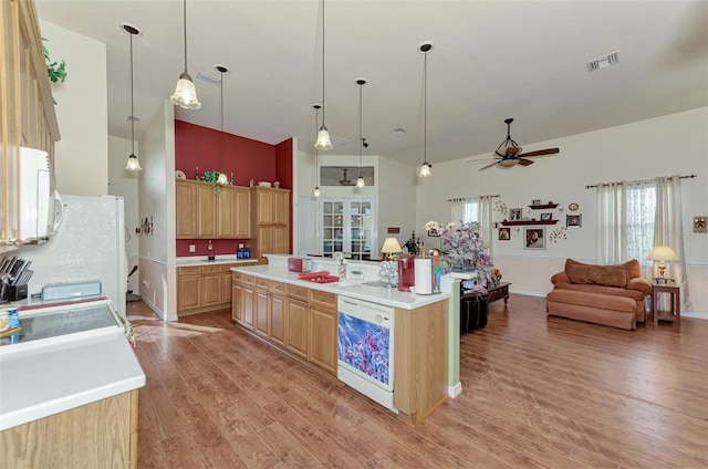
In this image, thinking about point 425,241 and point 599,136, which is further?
point 425,241

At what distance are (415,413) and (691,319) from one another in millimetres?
5722

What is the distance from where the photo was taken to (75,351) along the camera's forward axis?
1.26 metres

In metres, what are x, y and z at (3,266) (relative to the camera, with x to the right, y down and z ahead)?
(-2.49, 0.22, 2.07)

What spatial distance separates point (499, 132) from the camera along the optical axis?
18.8 feet

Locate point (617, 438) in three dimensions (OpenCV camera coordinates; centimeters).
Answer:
(184, 142, 203)

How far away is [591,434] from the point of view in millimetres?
2070

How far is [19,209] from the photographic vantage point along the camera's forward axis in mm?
965

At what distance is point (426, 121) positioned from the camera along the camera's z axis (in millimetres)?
5219

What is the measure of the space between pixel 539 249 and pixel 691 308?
2.40 m

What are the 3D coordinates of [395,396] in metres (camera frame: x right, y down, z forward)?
(0.32, 1.24, 2.22)

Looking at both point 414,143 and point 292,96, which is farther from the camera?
point 414,143

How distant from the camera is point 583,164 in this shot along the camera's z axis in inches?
232

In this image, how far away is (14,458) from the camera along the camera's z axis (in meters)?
0.85

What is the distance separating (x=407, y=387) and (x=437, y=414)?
0.44 meters

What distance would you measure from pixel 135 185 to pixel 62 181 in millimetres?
3642

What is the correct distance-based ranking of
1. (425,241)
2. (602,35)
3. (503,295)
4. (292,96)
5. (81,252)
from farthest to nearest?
(425,241)
(503,295)
(292,96)
(602,35)
(81,252)

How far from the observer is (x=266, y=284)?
360 centimetres

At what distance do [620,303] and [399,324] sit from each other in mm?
4141

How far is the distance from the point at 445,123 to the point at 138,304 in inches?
266

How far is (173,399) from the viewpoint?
8.13 feet

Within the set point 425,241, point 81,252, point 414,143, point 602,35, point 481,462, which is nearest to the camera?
point 481,462

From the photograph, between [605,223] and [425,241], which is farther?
[425,241]
